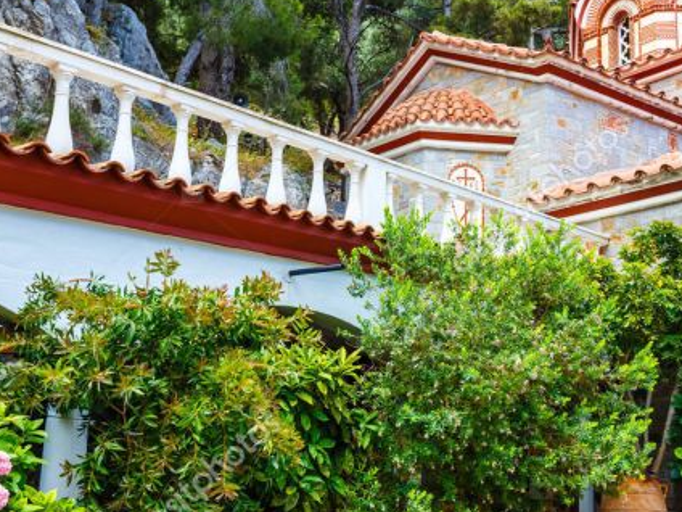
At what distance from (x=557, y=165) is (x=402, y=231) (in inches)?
299

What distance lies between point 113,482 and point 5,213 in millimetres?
1731

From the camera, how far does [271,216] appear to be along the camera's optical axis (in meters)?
5.89

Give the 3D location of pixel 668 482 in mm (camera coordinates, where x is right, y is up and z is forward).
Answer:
(3351, -2320, 7529)

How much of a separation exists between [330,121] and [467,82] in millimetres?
11674

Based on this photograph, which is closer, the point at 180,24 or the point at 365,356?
the point at 365,356

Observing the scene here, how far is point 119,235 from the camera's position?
536 cm

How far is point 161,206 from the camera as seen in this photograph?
544 centimetres

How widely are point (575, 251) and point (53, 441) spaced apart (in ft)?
12.9

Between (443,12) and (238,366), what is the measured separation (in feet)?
80.3

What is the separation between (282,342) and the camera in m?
4.51

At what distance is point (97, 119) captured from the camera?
14.8 metres

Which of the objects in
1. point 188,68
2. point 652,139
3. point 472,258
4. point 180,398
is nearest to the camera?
point 180,398

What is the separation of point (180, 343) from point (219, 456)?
25.7 inches

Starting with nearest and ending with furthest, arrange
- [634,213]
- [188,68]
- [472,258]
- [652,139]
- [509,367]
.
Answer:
[509,367] → [472,258] → [634,213] → [652,139] → [188,68]

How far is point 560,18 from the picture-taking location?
24064mm

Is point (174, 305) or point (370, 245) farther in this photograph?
point (370, 245)

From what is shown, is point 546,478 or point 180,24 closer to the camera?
point 546,478

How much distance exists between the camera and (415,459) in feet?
16.1

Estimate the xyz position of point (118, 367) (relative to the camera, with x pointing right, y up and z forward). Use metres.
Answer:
(-1.10, -0.57, 4.16)

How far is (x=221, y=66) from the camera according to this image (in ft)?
72.1

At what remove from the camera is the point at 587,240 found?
8.79 m

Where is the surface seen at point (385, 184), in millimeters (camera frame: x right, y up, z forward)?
(406, 617, 6944)
